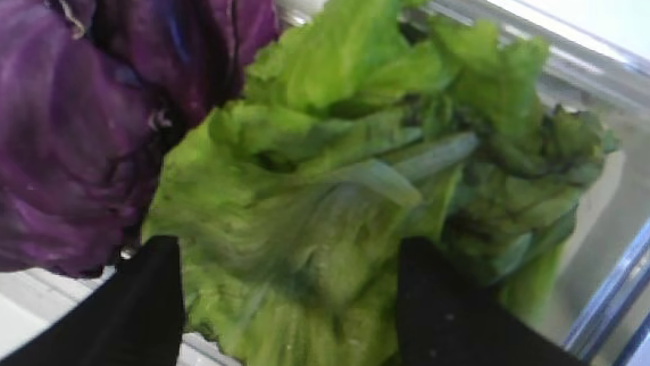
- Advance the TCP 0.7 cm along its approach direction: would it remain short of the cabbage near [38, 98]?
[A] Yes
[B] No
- A
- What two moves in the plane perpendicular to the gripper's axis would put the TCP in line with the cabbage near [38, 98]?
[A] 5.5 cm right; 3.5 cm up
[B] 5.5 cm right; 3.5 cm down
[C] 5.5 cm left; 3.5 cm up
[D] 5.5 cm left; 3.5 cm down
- C
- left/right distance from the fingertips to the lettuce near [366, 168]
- 1.5 cm right
